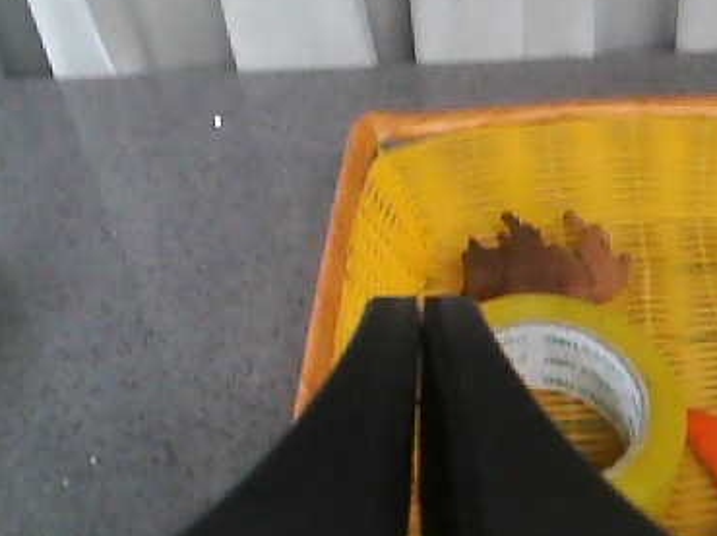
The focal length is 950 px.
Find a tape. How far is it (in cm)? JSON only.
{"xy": [566, 345], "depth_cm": 41.9}
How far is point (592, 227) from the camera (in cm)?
50.3
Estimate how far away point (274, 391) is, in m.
0.466
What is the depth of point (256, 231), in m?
0.556
